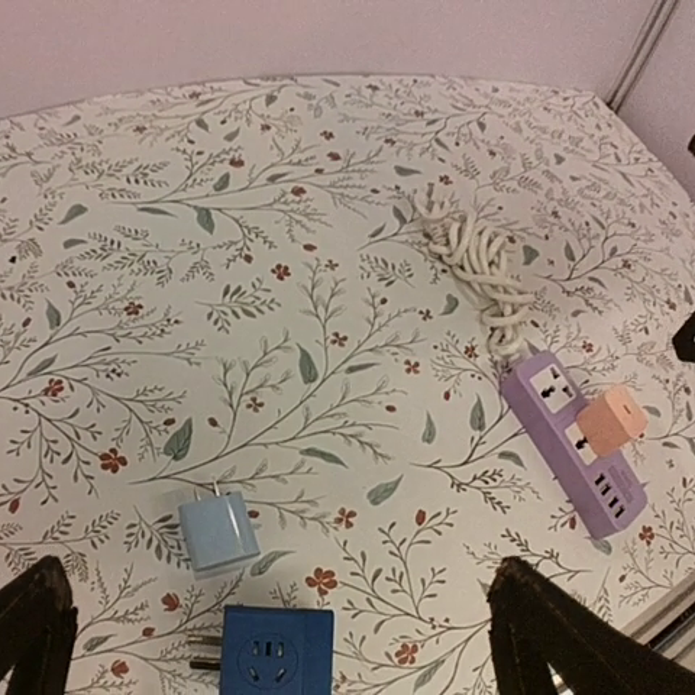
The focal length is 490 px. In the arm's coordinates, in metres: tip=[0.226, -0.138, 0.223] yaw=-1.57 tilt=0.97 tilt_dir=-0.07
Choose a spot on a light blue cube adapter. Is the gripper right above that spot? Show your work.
Light blue cube adapter: at (217, 529)
Where the gripper would land: (244, 601)
Gap right in the image ≈ -0.018 m
Gap up in the image ≈ 0.044 m
Image right, in the arm's axes = (cos(yaw), sin(yaw)) = (cos(-1.57), sin(-1.57)) = (0.001, -1.000)
Image up, in the arm's axes = (-sin(yaw), cos(yaw)) = (1.000, 0.001)
Move = gap right × image right + gap up × image up = -0.018 × (0.001, -1.000) + 0.044 × (1.000, 0.001) = (0.044, 0.018) m
Target = tip + move = (0.226, -0.138) + (0.044, 0.018) = (0.270, -0.120) m
Distance to move = √(0.044² + 0.018²) = 0.048 m
Lined up (within 0.02 m)? 0.048 ≥ 0.02, so no
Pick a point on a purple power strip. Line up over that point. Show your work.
Purple power strip: at (607, 495)
Where the gripper would land: (244, 601)
Gap right in the image ≈ 0.269 m
Gap up in the image ≈ 0.053 m
Image right, in the arm's axes = (cos(yaw), sin(yaw)) = (cos(-1.57), sin(-1.57)) = (0.001, -1.000)
Image up, in the arm's axes = (-sin(yaw), cos(yaw)) = (1.000, 0.001)
Move = gap right × image right + gap up × image up = 0.269 × (0.001, -1.000) + 0.053 × (1.000, 0.001) = (0.053, -0.269) m
Target = tip + move = (0.226, -0.138) + (0.053, -0.269) = (0.279, -0.407) m
Distance to move = √(0.053² + (-0.269)²) = 0.274 m
Lined up to begin with (within 0.02 m)? 0.274 ≥ 0.02, so no
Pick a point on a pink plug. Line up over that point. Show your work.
Pink plug: at (613, 420)
Where the gripper would land: (244, 601)
Gap right in the image ≈ 0.258 m
Gap up in the image ≈ 0.101 m
Image right, in the arm's axes = (cos(yaw), sin(yaw)) = (cos(-1.57), sin(-1.57)) = (0.001, -1.000)
Image up, in the arm's axes = (-sin(yaw), cos(yaw)) = (1.000, 0.001)
Move = gap right × image right + gap up × image up = 0.258 × (0.001, -1.000) + 0.101 × (1.000, 0.001) = (0.101, -0.258) m
Target = tip + move = (0.226, -0.138) + (0.101, -0.258) = (0.327, -0.396) m
Distance to move = √(0.101² + (-0.258)²) = 0.277 m
Lined up to begin with (within 0.02 m)? 0.277 ≥ 0.02, so no
